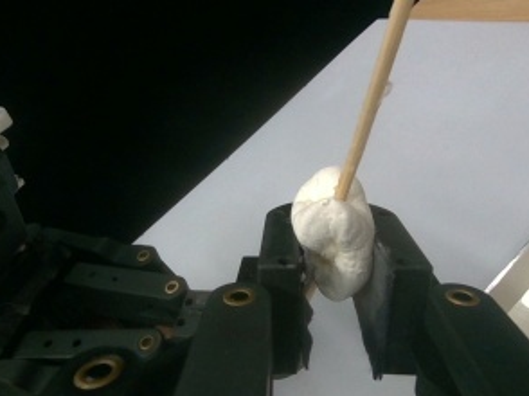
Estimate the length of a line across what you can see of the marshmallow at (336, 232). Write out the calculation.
Physical size: about 1.6 cm
Opposite edges: (302, 244), (374, 220)
Size in the image = sqrt((374 - 302)^2 + (244 - 220)^2) = 76 px
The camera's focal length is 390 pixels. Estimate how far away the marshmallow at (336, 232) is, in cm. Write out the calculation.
Distance = focal length * physical size / size in the image = 390 * 1.6 / 76 = 8.2 cm
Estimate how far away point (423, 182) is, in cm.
27.8
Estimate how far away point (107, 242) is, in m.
0.155
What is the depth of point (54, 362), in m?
0.124
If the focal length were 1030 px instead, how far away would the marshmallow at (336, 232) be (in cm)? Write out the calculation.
Distance = focal length * physical size / size in the image = 1030 * 1.6 / 76 = 21.7 cm
